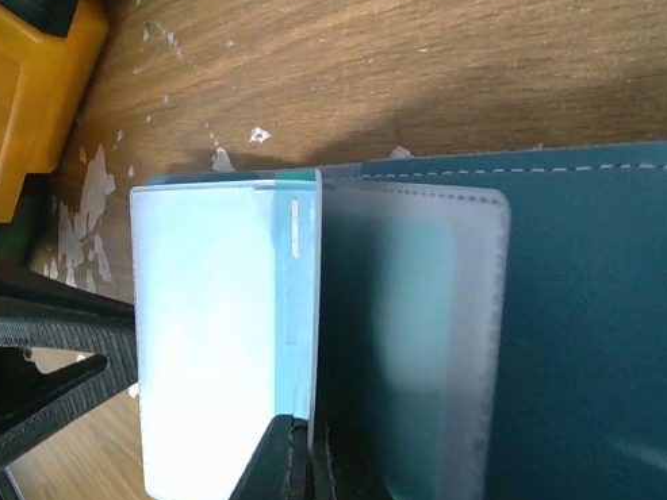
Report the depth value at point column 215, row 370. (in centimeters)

12.4

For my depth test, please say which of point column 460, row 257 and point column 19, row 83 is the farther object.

point column 19, row 83

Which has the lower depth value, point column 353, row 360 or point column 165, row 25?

point column 353, row 360

